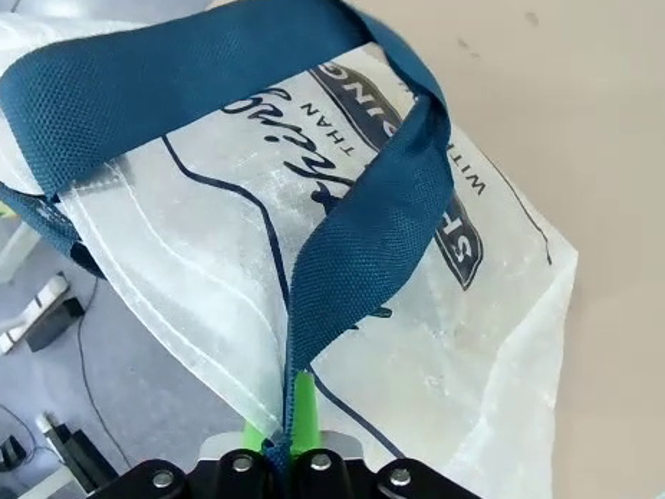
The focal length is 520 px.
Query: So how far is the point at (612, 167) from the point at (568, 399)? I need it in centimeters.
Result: ~18.6 cm
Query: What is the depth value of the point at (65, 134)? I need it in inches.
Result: ~4.7 in
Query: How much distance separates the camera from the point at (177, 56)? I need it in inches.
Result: ~5.9 in
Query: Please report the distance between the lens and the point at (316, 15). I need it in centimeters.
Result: ~20.1 cm
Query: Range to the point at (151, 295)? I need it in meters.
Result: ~0.122 m
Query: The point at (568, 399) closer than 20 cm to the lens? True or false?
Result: false
